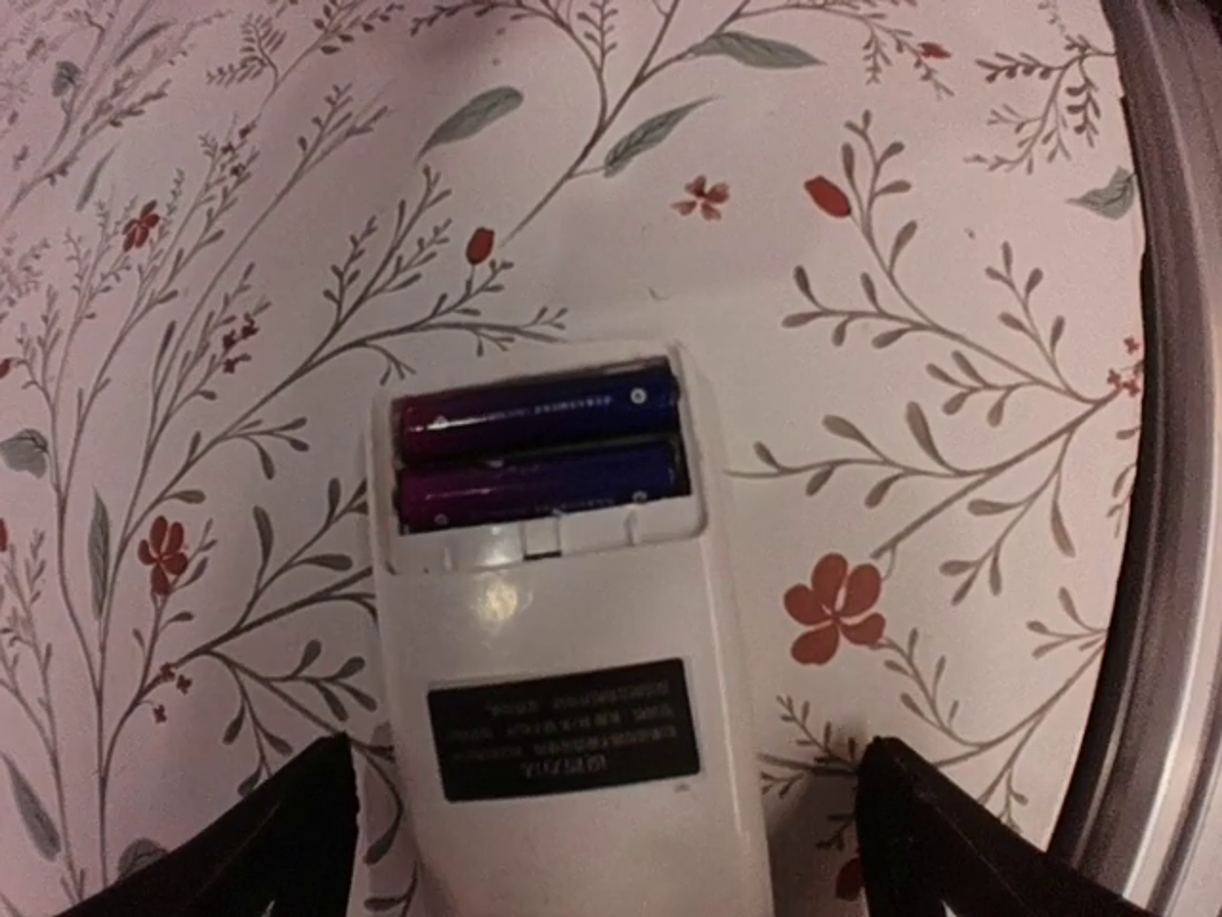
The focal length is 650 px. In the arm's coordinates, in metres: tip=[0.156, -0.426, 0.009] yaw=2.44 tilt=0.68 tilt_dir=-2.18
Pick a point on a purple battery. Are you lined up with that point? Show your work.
Purple battery: pixel (613, 402)
Where the gripper would land, going straight down: (607, 779)
Offset right in the image ≈ 0.002 m
Offset up in the image ≈ 0.058 m
Image right, in the arm's axes = (cos(yaw), sin(yaw)) = (cos(2.44), sin(2.44)) = (-0.764, 0.645)
Image up, in the arm's axes = (-sin(yaw), cos(yaw)) = (-0.645, -0.764)
Move = offset right · image right + offset up · image up = 0.002 · (-0.764, 0.645) + 0.058 · (-0.645, -0.764) = (-0.039, -0.043) m
Target = tip + move = (0.156, -0.426) + (-0.039, -0.043) = (0.117, -0.469) m
Length of the move = √((-0.039)² + (-0.043)²) = 0.058 m
Lined up (within 0.02 m)? 0.058 ≥ 0.02, so no
